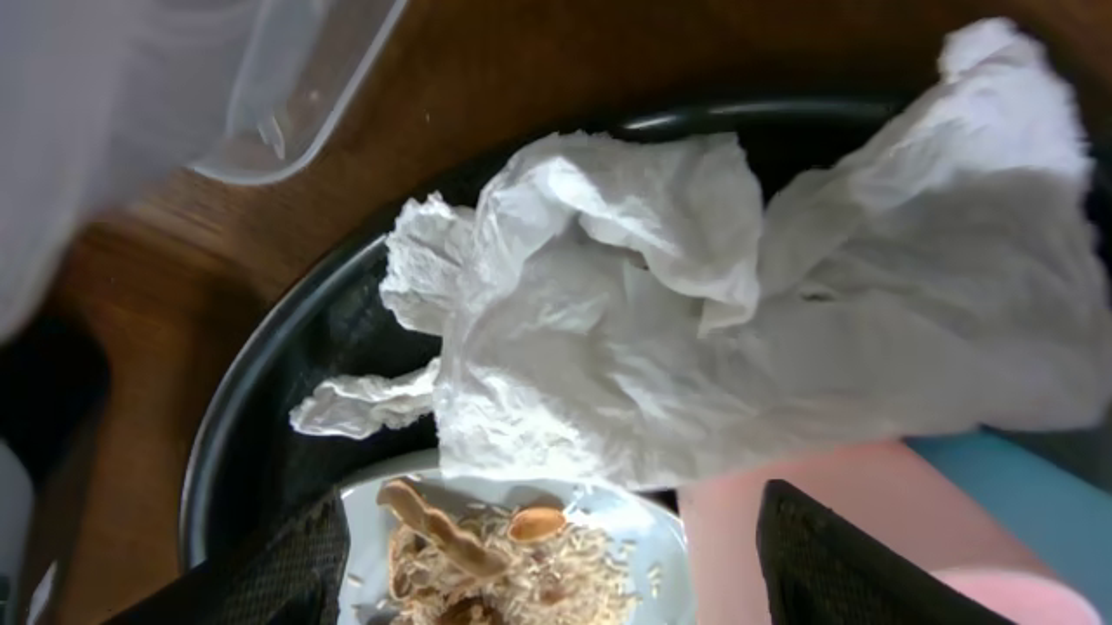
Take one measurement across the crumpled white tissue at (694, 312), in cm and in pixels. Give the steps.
Real size ≈ 7.7 cm
Opposite edges: (669, 143), (718, 473)
Apparent size = √((718 − 669)² + (473 − 143)²) = 334 px
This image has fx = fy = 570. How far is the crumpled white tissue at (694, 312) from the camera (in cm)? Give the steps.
Depth = focal length × real size / apparent size = 570 × 7.7 / 334 = 13.1 cm
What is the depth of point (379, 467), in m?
0.178
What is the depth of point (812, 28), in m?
0.137
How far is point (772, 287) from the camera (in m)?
0.130
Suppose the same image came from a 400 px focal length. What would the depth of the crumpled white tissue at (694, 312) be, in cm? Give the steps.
Depth = focal length × real size / apparent size = 400 × 7.7 / 334 = 9.2 cm
